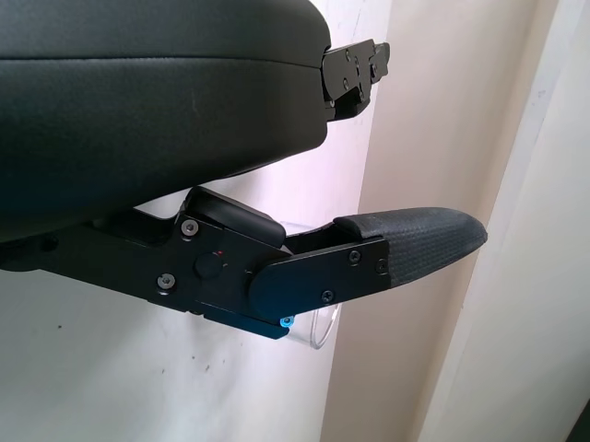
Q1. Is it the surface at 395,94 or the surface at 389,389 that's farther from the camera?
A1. the surface at 389,389

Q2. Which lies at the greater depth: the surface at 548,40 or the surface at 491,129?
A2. the surface at 491,129

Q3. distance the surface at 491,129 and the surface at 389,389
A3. 0.601 m

